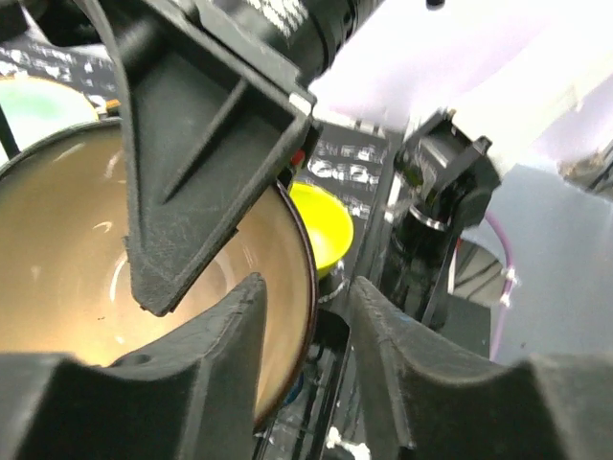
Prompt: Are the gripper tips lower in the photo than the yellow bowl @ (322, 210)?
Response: Yes

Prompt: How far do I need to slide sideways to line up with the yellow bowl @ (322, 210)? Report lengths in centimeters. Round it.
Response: Right by 1 centimeter

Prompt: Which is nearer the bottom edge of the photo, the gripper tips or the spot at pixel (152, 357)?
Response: The spot at pixel (152, 357)

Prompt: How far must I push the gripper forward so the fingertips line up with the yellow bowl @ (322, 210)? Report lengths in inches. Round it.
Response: 8 inches

